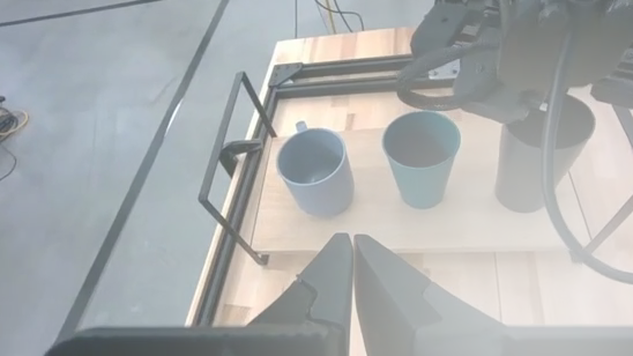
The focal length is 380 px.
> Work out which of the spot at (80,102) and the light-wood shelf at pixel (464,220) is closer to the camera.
The light-wood shelf at pixel (464,220).
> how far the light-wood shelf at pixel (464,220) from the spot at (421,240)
60 mm.
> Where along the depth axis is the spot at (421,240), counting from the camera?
453 mm.
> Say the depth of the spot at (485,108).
270 mm.
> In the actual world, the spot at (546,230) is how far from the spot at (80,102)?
2851 mm.
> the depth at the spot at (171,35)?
2748 mm.
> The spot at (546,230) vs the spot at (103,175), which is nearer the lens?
The spot at (546,230).
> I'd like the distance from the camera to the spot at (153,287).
1557 mm.
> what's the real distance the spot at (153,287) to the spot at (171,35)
1955 mm.
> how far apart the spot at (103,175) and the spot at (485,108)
2186 mm.
